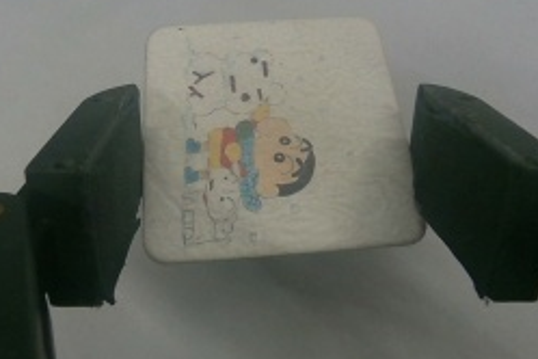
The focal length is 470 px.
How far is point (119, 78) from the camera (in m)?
0.153
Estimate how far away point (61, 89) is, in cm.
15.2
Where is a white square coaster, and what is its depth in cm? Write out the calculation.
Pixel: (279, 171)
Endpoints: (145, 146), (402, 131)
Size in the image = √((402 − 145)² + (146 − 131)²) = 257 px
Real size ≈ 5.0 cm
Distance from the camera = focal length × real size ÷ size in the image = 470 × 5.0 ÷ 257 = 9.1 cm
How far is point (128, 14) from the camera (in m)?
0.167
